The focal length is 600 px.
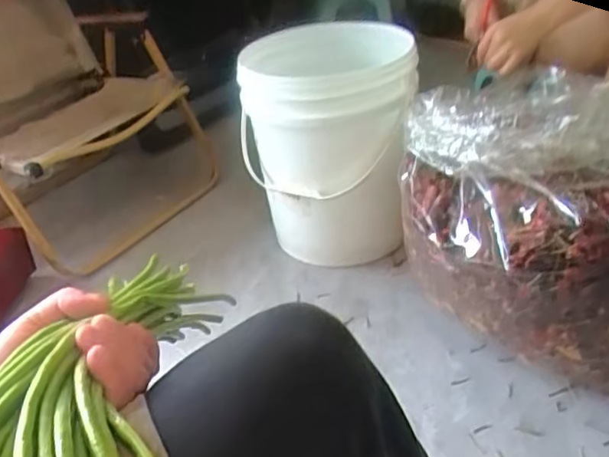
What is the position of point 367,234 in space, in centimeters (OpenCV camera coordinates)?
(11.8, 1.1, 112.6)

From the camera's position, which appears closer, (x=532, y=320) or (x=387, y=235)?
(x=532, y=320)

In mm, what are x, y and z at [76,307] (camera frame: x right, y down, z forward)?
(-146, 51, 385)

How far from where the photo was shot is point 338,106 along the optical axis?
94.0 cm

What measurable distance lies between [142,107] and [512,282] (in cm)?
81.3

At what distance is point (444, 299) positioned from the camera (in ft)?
2.889

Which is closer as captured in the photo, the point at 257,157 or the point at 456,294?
the point at 456,294

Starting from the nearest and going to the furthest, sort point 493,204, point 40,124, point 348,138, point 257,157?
point 493,204 < point 348,138 < point 257,157 < point 40,124

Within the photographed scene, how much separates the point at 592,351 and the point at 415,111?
384 mm

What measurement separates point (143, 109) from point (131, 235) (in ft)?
1.226

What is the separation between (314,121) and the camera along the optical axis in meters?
0.946

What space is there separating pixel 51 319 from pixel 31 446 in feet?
0.396

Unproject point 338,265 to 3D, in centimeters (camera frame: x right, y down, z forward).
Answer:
(6.8, 7.3, 117.7)

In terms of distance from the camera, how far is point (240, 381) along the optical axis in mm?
324

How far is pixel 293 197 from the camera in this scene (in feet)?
3.517

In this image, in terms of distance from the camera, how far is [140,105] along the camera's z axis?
47.50 inches

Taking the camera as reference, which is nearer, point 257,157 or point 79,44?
point 257,157

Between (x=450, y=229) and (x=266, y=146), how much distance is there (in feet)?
1.228

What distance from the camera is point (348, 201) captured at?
105.0cm

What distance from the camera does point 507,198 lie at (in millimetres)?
723

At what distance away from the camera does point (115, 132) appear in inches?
47.79

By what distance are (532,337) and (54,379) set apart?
2.135ft

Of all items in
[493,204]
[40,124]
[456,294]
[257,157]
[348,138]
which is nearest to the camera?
[493,204]
